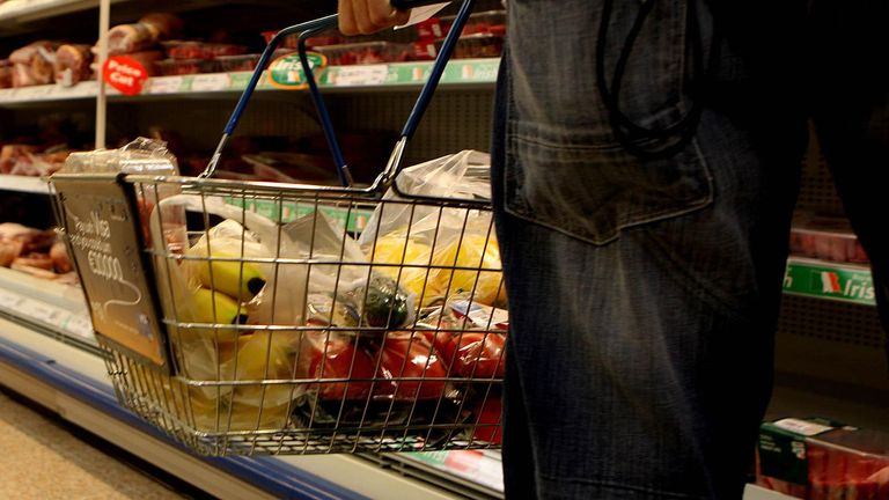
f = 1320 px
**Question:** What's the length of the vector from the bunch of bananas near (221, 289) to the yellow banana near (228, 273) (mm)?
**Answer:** about 22 mm

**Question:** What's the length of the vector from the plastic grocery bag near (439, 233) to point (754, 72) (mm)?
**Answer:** about 681 mm

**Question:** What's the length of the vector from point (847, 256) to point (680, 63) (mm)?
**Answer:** about 1043 mm

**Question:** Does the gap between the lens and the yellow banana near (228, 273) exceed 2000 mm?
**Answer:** nope

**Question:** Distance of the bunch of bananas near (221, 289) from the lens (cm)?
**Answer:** about 156.3 cm

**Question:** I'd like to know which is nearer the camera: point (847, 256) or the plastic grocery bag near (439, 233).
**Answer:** the plastic grocery bag near (439, 233)

